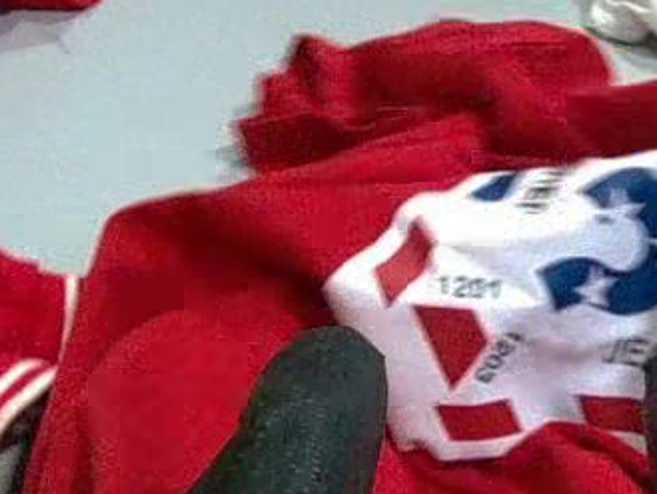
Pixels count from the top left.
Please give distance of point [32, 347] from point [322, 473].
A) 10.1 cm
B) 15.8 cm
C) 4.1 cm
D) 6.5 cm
B

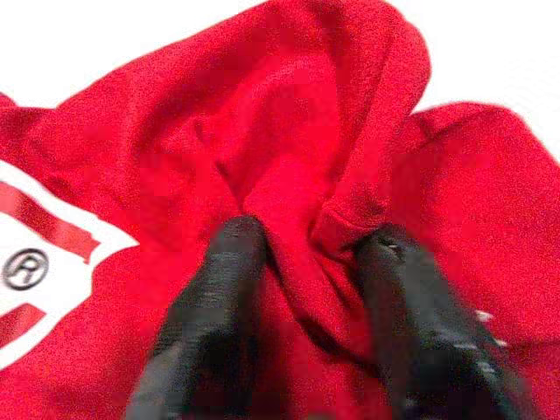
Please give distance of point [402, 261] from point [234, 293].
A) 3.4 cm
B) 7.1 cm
A

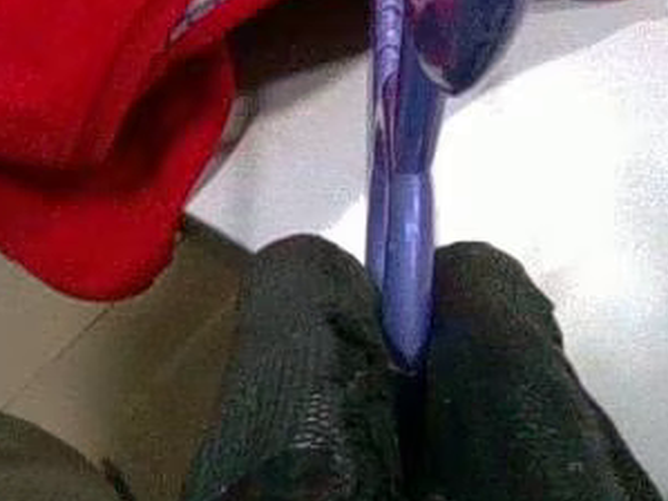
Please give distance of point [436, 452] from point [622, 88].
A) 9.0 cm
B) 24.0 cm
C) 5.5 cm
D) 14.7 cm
B

